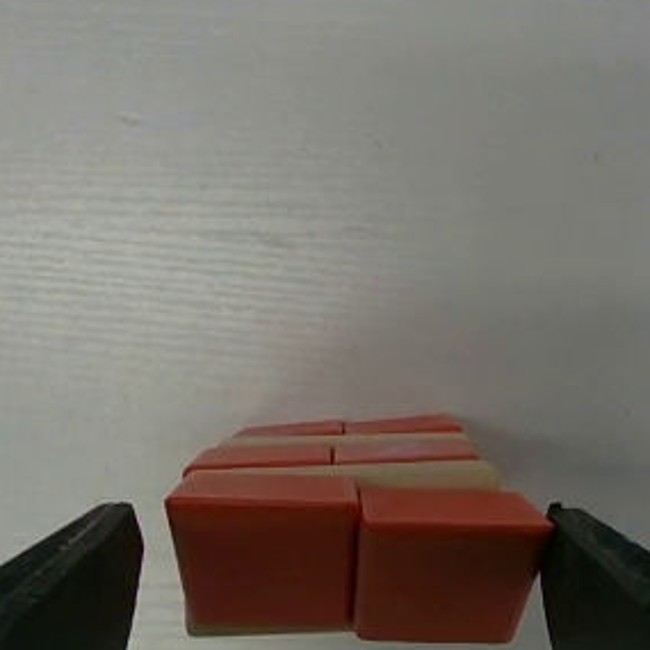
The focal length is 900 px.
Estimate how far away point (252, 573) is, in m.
0.144
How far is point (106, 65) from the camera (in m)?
0.242
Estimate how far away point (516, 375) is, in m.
0.248
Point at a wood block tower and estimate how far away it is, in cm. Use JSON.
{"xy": [354, 530], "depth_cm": 14.0}
